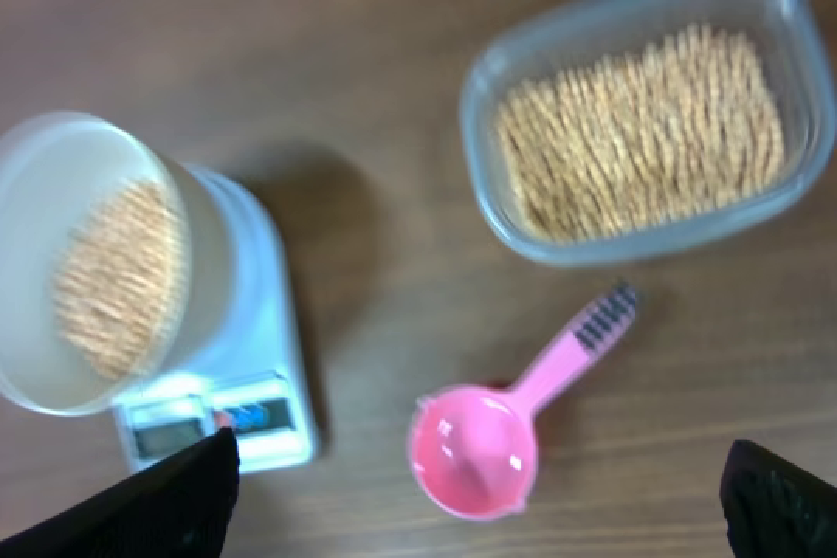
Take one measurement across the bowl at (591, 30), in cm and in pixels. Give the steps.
Physical span ≈ 16.2 cm
Edge pixels: (467, 155), (835, 91)
Span in the image = √((835 - 467)² + (155 - 91)²) = 374 px
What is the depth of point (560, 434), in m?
0.303
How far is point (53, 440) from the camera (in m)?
0.414
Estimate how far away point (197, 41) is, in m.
0.397
